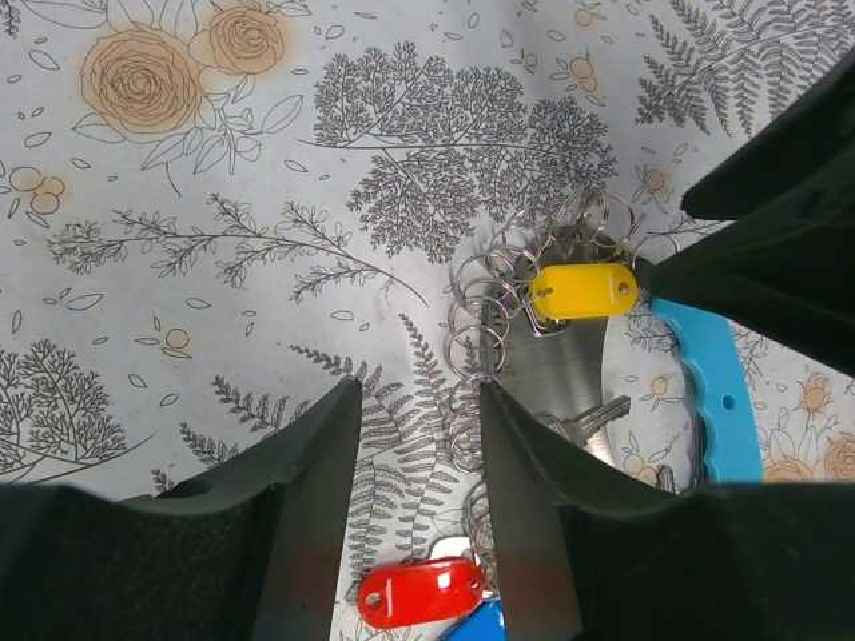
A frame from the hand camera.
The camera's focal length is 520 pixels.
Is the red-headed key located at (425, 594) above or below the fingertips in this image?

The red-headed key located at (425, 594) appears below the fingertips in the image.

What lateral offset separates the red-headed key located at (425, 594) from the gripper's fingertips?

Something like 0.2 cm to the right.

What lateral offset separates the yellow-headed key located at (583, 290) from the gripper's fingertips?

Something like 6.6 cm to the right.

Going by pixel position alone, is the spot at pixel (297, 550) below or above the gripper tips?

The spot at pixel (297, 550) appears below the gripper tips in the camera image.

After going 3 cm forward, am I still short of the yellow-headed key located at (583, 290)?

Yep

